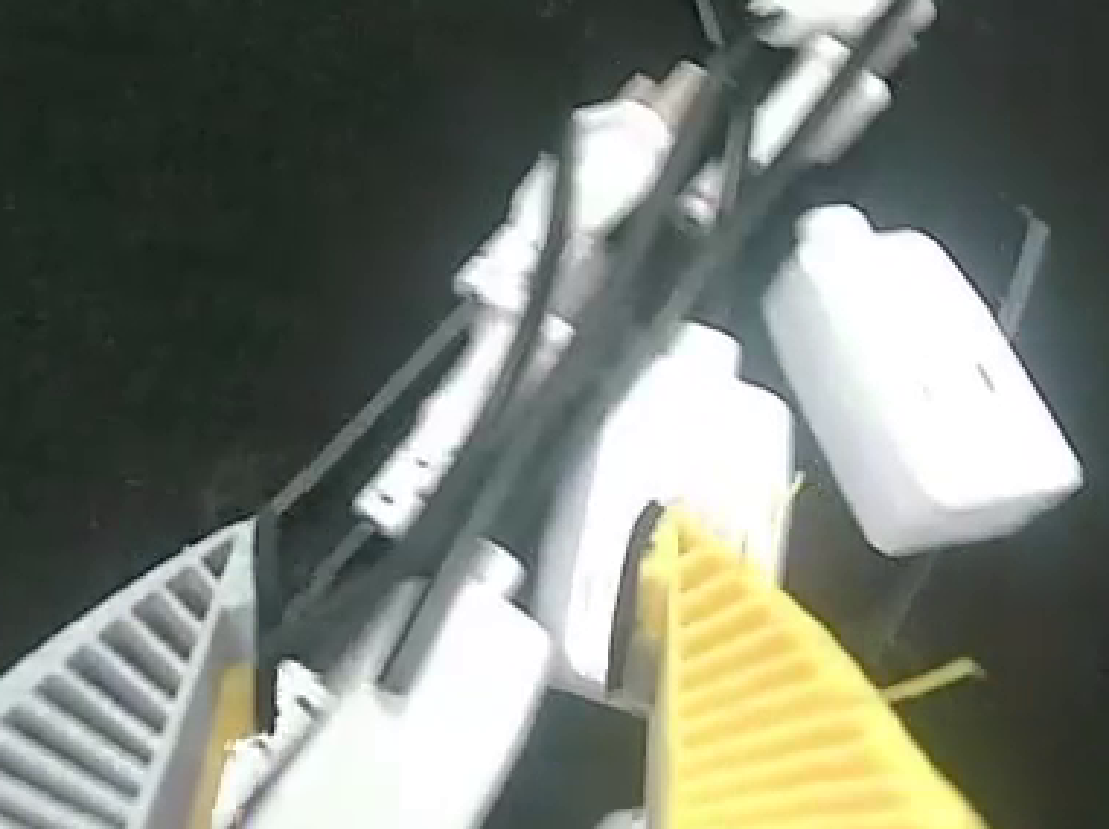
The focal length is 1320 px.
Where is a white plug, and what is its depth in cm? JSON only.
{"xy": [947, 449], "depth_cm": 19.5}
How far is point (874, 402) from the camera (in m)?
0.201
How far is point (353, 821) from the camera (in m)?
0.157
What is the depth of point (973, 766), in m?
0.210
